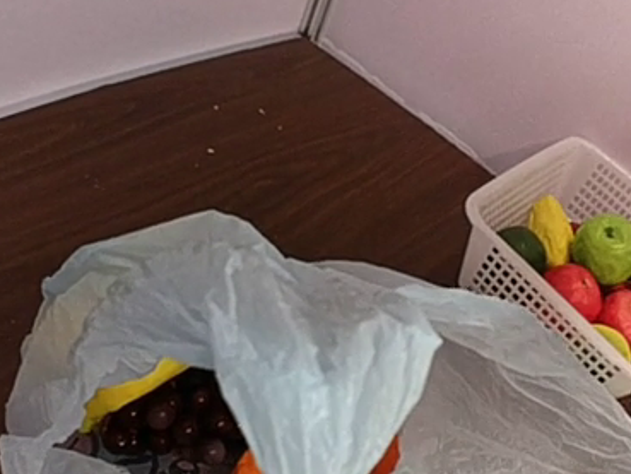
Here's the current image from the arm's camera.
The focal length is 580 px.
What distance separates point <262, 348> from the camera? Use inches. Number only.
3.8
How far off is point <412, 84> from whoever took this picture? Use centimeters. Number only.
86.5
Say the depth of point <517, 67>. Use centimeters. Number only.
74.5
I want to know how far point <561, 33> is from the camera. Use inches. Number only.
26.9
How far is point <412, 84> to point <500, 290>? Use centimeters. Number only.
44.5
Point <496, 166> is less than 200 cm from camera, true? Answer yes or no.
Yes
